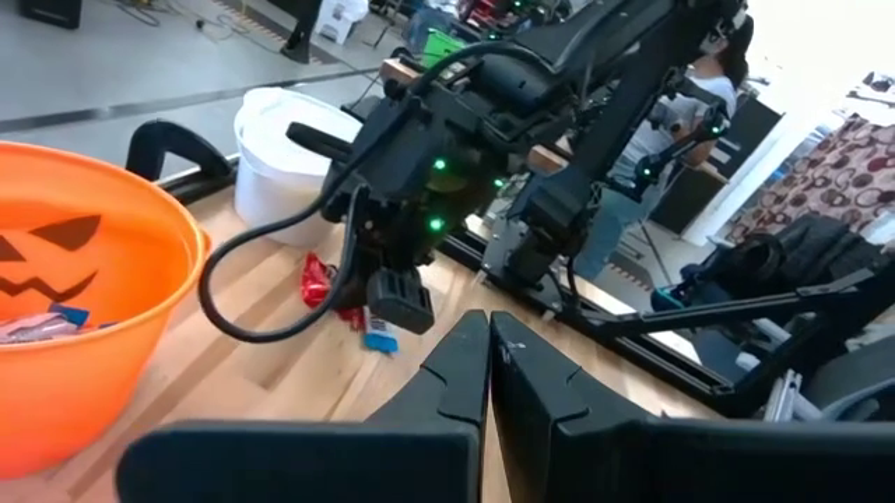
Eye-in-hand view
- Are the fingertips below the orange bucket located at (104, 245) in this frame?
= Yep.
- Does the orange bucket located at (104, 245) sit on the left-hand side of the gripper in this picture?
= Yep.
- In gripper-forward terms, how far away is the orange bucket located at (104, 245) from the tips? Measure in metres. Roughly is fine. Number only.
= 0.17
